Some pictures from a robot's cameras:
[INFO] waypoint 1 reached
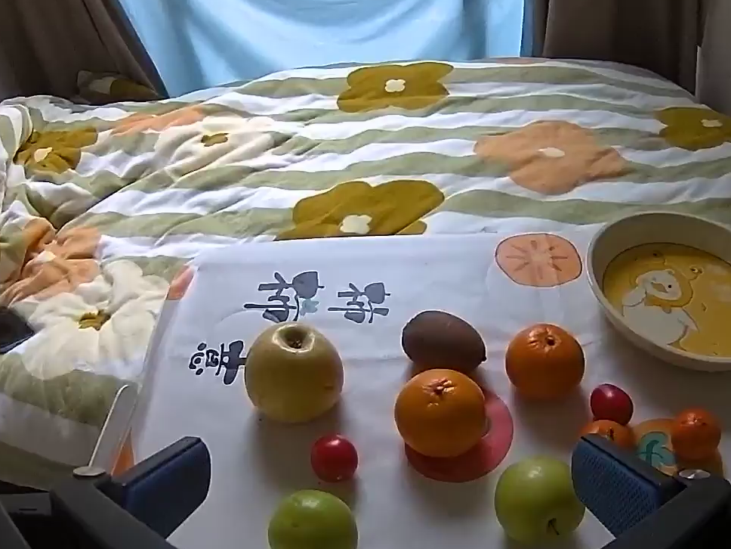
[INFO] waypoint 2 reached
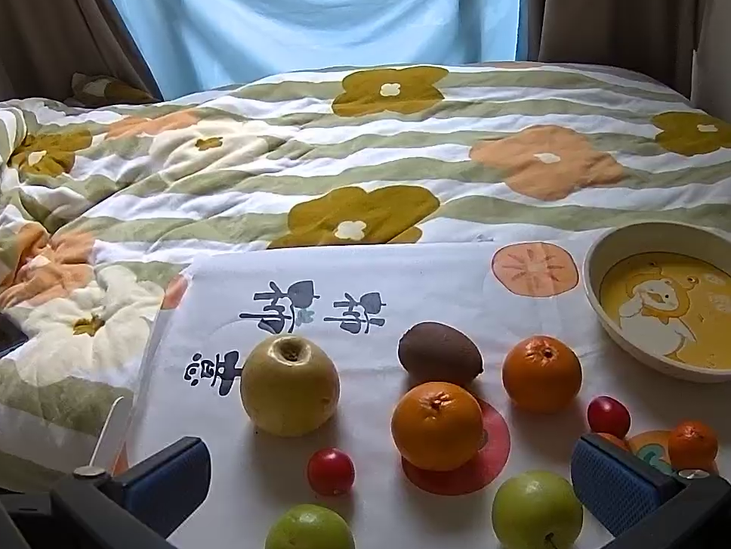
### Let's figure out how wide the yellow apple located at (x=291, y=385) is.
That'd be about 7.1 cm.

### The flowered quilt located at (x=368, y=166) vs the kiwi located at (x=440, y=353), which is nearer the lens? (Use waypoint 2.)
Should be the kiwi.

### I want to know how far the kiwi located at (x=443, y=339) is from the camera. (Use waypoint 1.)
About 42.4 cm from the camera.

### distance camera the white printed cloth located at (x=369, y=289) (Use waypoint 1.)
51.8 cm from the camera.

